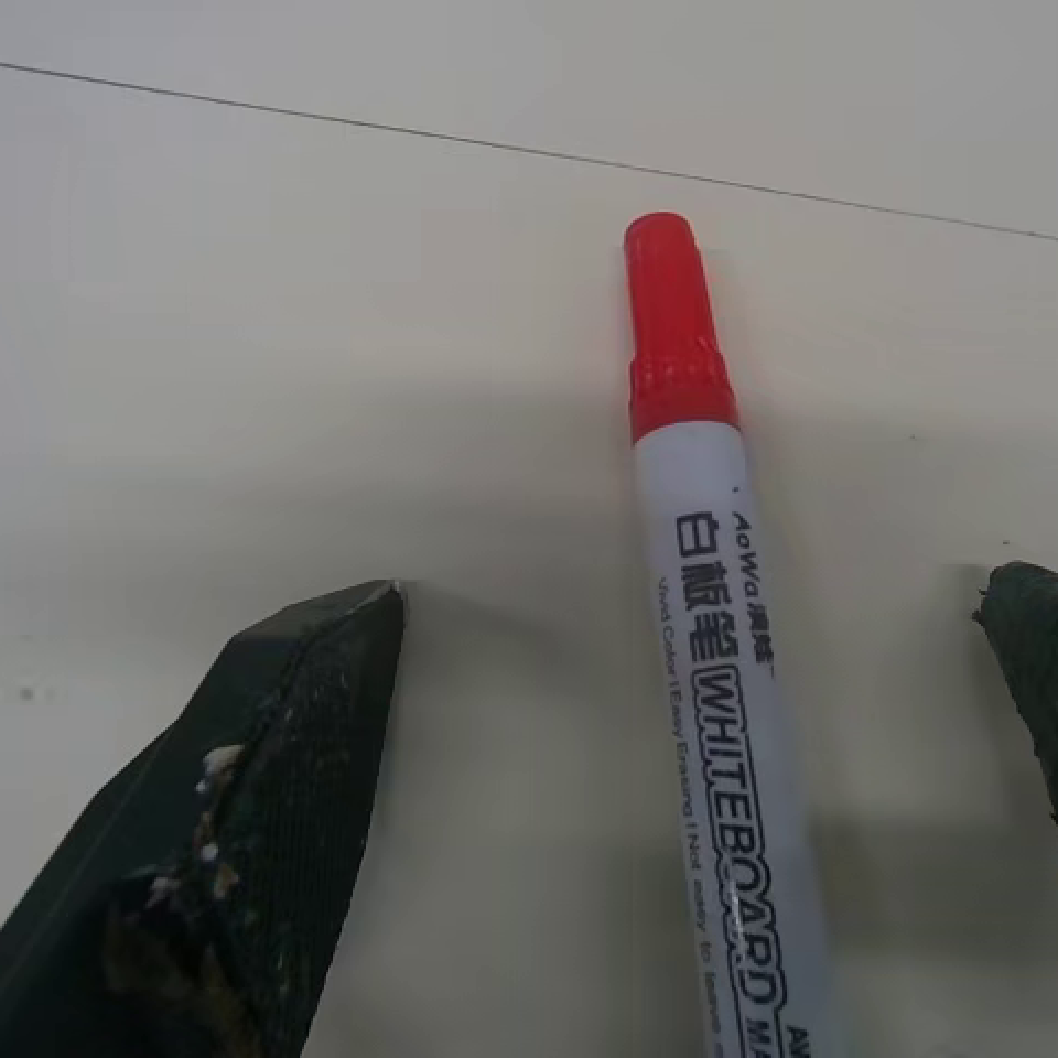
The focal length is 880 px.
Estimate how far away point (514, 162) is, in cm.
13.0
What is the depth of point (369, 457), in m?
0.11
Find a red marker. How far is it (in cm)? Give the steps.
Location: (752, 880)
Edge pixels: (661, 646), (772, 632)
Apparent size = √((772 − 661)² + (646 − 632)²) = 112 px
Physical size ≈ 1.2 cm
Distance = focal length × physical size / apparent size = 880 × 1.2 / 112 = 9.4 cm
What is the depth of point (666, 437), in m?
0.10
